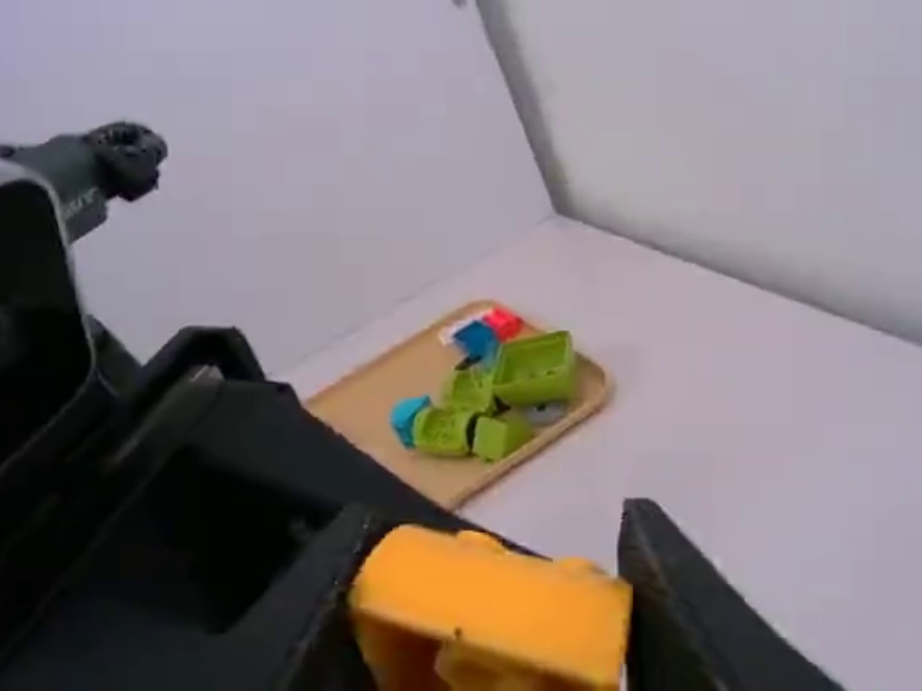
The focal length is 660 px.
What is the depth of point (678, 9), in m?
0.545
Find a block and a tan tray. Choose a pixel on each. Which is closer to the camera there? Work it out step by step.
Block: pixel (496, 436), depth ~ 50.8 cm
Tan tray: pixel (416, 366), depth ~ 69.2 cm
Compare the depths: 50.8 < 69.2
Closer to the camera: block
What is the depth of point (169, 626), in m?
0.094
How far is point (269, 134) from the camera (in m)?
0.739
